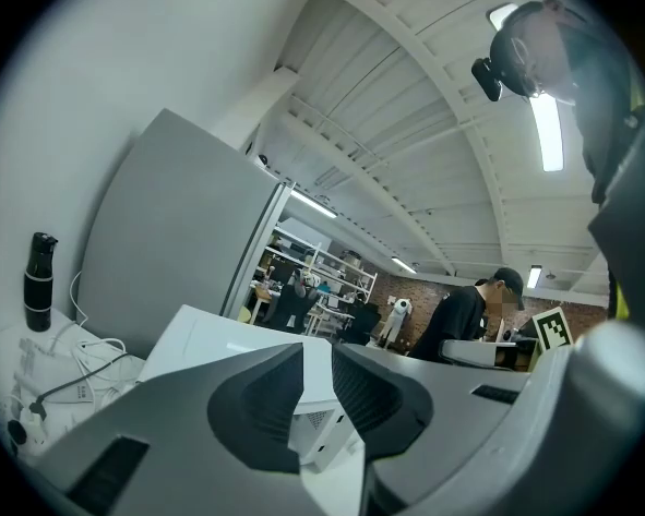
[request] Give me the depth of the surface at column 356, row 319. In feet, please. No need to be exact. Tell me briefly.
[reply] Estimated at 10 ft.
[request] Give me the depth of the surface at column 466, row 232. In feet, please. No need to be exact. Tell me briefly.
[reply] Estimated at 8 ft.
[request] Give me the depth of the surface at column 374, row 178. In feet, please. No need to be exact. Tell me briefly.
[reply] Estimated at 8 ft.
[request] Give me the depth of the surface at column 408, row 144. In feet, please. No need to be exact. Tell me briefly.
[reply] Estimated at 5 ft.
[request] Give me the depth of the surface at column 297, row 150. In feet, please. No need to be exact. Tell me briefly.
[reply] Estimated at 8 ft.
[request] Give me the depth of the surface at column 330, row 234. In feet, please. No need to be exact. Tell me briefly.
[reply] Estimated at 14 ft.
